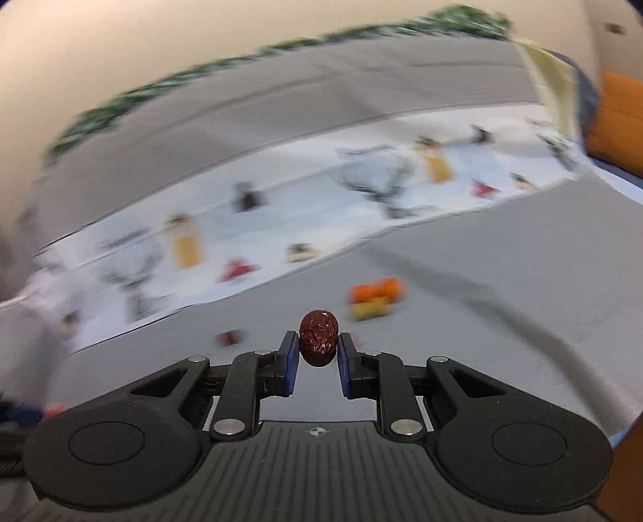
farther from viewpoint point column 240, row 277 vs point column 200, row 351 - point column 240, row 277
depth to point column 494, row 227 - 0.52 m
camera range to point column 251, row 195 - 0.63 m
